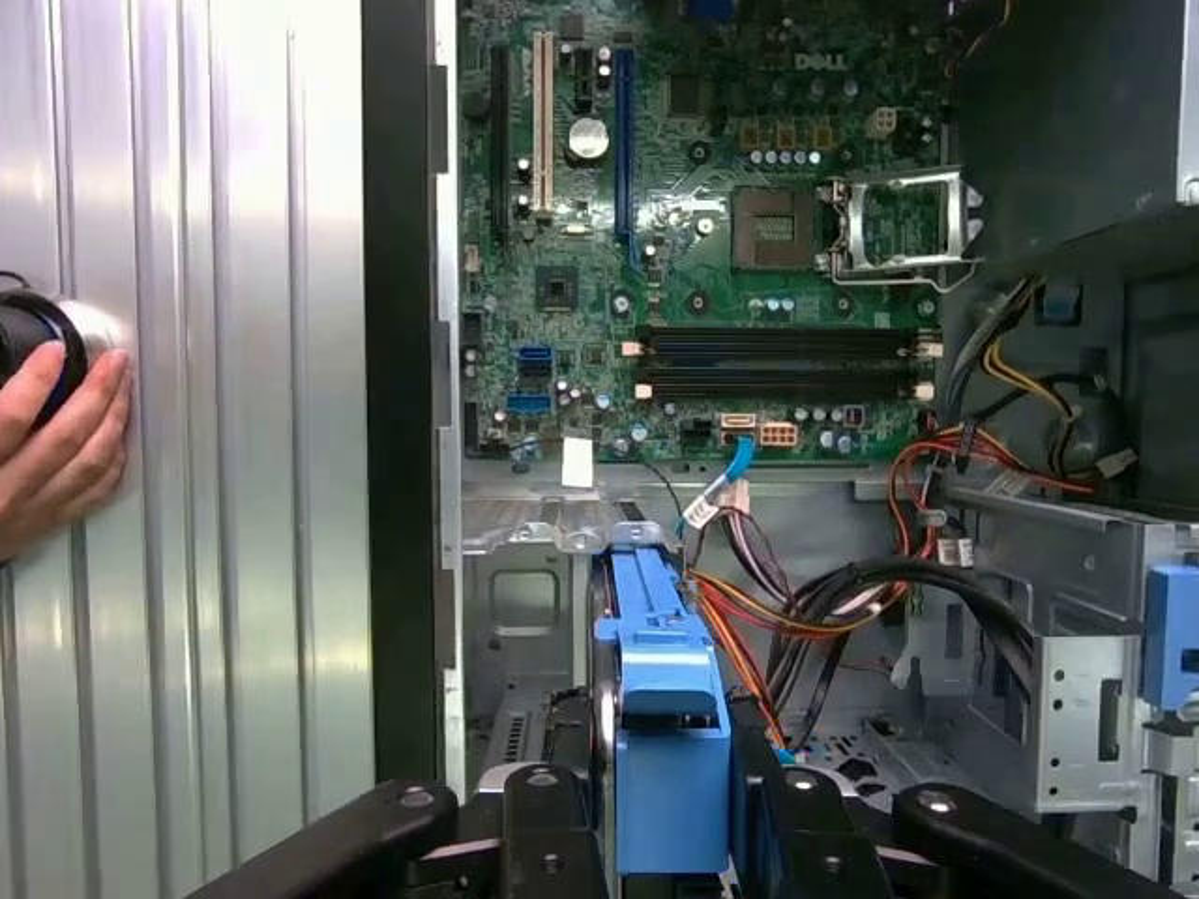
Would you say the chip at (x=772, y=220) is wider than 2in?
Nope.
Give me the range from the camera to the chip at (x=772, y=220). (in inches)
14.6
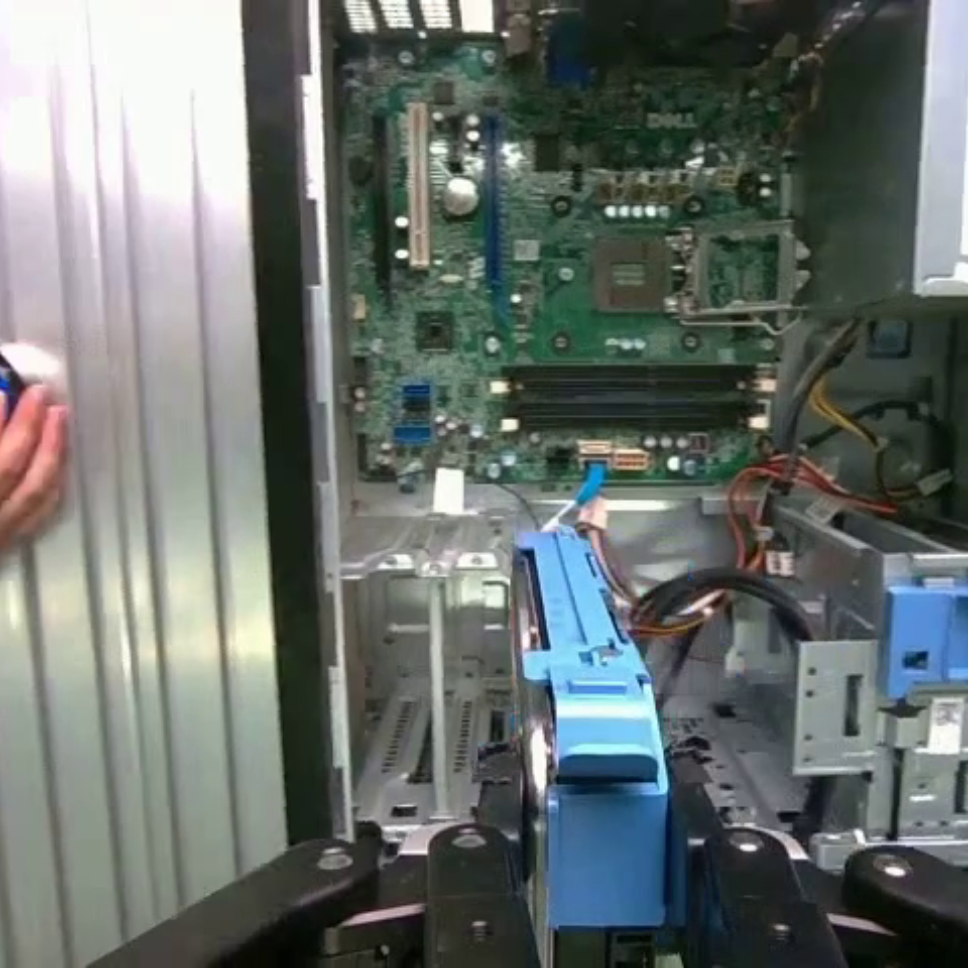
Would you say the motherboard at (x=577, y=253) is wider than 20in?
Nope.
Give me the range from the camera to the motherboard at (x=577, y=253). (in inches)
18.0
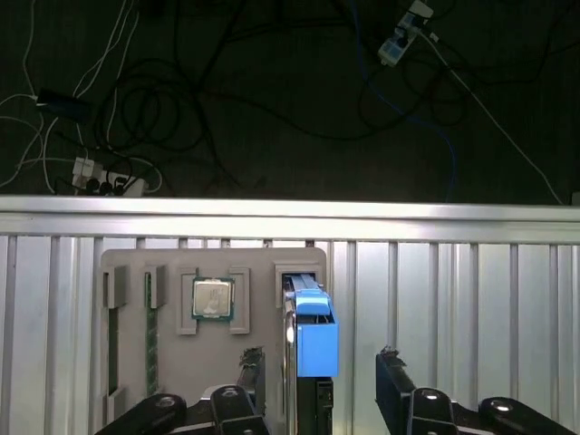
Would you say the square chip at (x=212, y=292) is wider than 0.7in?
Yep.
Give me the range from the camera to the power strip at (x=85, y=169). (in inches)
43.7
